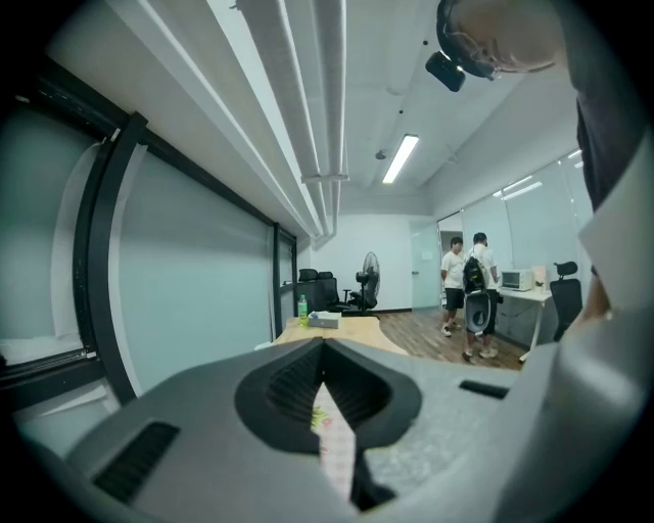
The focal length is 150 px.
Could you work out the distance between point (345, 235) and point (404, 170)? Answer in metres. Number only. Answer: 2.00
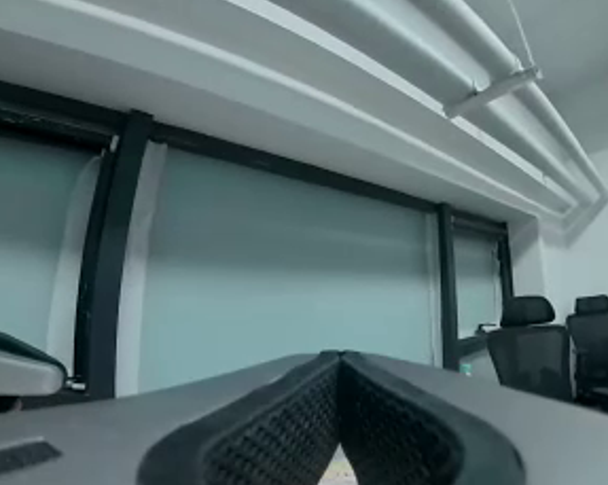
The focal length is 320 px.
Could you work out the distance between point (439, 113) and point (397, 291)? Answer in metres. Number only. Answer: 0.90
